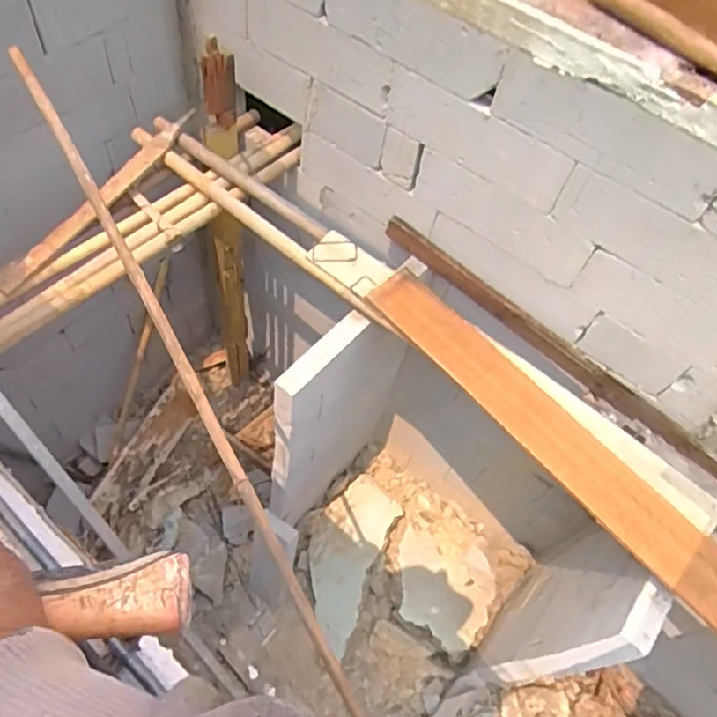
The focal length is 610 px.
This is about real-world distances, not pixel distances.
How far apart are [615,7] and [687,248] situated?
961 mm

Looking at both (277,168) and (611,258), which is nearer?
(611,258)

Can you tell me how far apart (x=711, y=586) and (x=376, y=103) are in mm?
1694

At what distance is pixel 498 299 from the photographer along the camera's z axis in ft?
6.923

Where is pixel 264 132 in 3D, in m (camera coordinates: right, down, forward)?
(-0.399, -0.950, 2.535)

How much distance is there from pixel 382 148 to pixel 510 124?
488 millimetres

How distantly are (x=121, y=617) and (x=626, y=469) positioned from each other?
1.692 m

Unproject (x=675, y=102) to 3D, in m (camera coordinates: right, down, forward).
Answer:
(0.403, -0.328, 0.803)

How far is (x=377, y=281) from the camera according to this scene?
1992 mm

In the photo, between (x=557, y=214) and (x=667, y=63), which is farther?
(x=557, y=214)

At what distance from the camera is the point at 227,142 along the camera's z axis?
94.05 inches

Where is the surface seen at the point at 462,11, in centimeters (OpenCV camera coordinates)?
(15.2, -51.2, 90.3)

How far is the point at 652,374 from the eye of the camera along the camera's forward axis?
201.1cm

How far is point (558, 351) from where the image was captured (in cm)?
207.3

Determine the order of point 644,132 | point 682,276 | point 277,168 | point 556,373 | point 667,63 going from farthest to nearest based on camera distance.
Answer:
point 277,168, point 556,373, point 682,276, point 644,132, point 667,63

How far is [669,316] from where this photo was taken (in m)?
1.839

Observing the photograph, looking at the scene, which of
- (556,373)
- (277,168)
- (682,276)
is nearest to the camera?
(682,276)

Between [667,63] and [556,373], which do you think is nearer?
[667,63]

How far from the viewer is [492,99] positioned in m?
1.758

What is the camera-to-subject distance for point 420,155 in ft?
6.709

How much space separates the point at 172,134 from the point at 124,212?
36.1 centimetres

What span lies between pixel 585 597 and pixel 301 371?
119.8cm

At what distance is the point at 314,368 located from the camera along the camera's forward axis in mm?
1946
